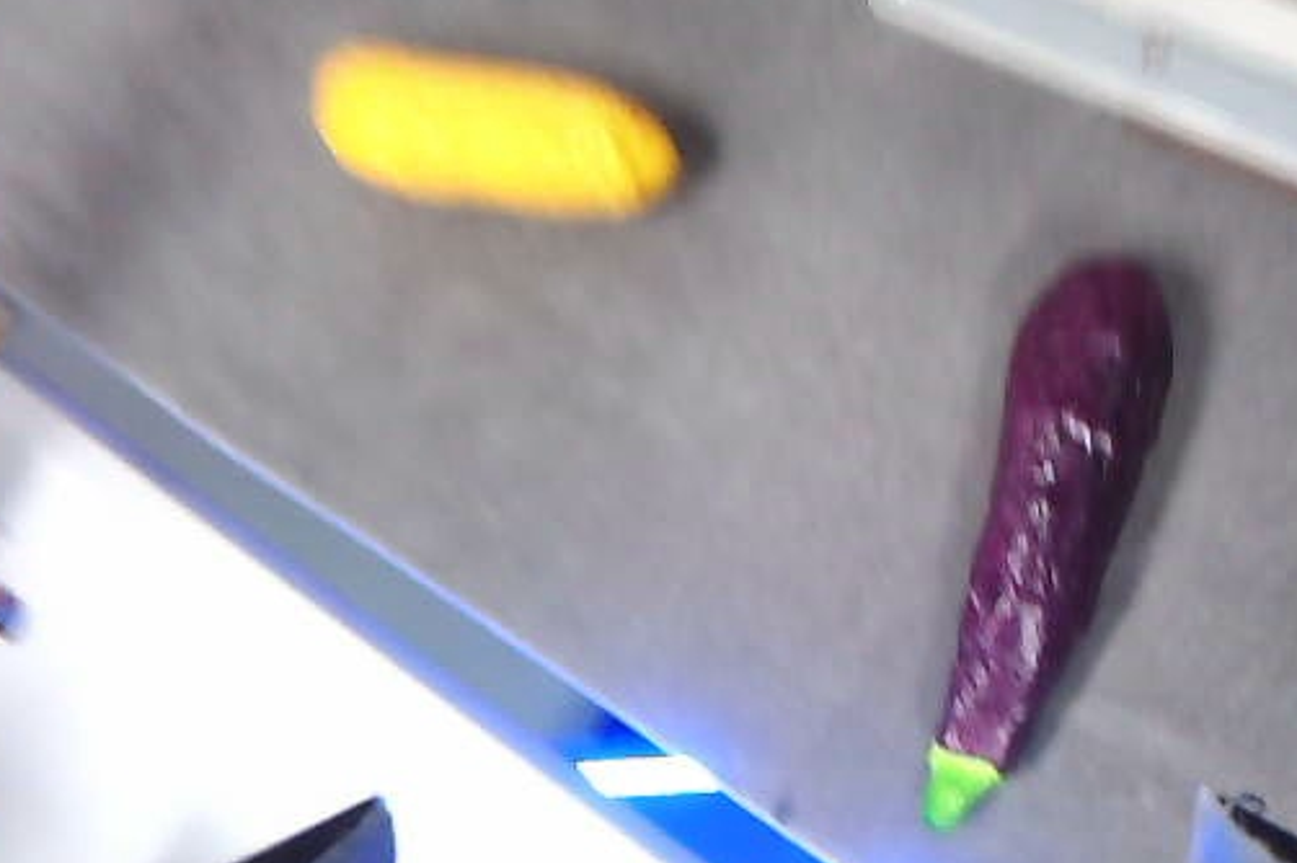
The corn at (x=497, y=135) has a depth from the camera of 37 centimeters.
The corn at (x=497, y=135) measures 4 centimeters across.
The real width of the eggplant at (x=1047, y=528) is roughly 4 centimeters.
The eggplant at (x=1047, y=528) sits 31 centimeters from the camera.
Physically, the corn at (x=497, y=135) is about 13 centimeters in length.
